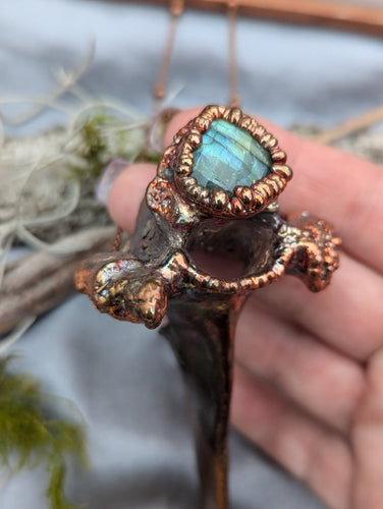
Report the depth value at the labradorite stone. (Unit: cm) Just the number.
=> 12.4
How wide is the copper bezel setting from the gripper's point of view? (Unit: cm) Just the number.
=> 1.9
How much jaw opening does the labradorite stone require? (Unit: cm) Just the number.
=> 1.2
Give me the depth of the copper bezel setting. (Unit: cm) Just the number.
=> 12.1
